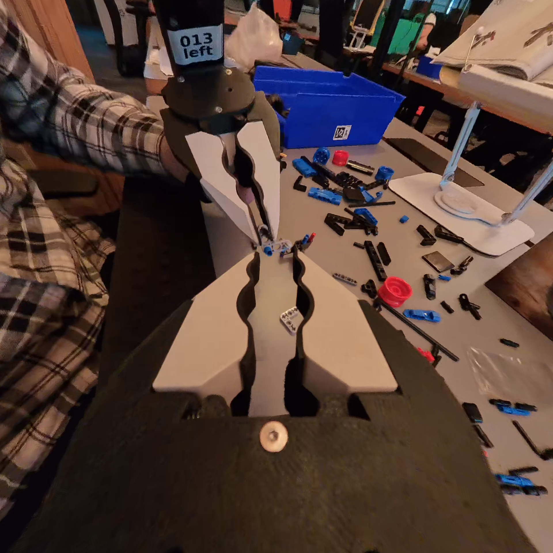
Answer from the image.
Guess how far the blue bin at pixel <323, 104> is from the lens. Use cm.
46

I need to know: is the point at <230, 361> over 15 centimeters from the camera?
no

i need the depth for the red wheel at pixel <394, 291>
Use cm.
27

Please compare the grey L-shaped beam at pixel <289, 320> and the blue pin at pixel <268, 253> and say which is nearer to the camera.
blue pin

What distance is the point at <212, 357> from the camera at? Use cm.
7

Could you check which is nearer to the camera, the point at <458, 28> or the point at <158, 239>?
point at <158, 239>

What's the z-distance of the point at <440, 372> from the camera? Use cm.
22

